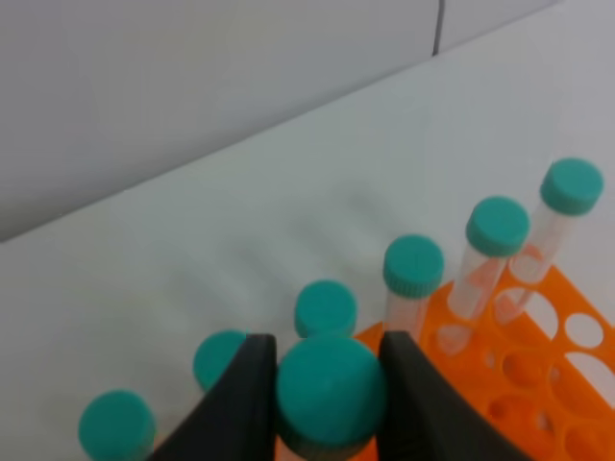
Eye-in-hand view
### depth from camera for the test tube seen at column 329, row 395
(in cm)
About 10.1 centimeters from the camera.

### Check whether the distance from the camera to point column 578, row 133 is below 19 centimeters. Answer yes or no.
No

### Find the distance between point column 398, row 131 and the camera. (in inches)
Point column 398, row 131 sits about 15.4 inches away.

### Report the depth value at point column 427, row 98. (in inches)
I'd estimate 16.1 inches.

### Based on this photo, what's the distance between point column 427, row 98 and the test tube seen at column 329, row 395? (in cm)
It's about 34.1 centimeters.

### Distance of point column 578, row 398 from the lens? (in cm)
Depth: 26.0 centimeters.

